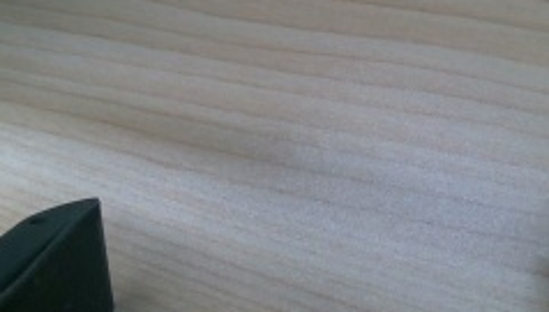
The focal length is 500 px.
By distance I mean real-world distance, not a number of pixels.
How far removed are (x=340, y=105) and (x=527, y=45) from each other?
6.3 cm

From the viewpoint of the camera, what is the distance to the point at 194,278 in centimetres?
12.8

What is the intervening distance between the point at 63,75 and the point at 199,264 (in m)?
0.077

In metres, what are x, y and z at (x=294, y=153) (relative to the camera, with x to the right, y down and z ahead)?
(0.006, -0.001, 0.142)

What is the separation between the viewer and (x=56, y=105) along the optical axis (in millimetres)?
155

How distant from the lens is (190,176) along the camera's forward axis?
0.461 ft

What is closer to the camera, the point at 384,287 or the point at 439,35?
the point at 384,287

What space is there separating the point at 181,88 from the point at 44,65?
1.78 inches

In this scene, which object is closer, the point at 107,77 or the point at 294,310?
the point at 294,310

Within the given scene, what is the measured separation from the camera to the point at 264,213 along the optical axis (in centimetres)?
13.5

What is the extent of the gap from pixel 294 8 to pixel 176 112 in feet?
0.176

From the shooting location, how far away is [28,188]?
0.468ft

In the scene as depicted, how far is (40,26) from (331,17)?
9.5 centimetres

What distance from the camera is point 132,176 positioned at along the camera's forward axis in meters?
0.142

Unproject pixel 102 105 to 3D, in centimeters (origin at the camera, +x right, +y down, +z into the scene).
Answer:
(-5.1, -1.5, 15.4)

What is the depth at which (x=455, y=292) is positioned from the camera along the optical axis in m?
0.121

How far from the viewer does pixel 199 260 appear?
0.130 m

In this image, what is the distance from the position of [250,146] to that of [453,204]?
5.8 cm

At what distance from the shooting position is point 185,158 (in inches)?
5.66

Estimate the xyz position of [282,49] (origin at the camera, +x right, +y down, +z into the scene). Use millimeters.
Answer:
(3, -33, 161)
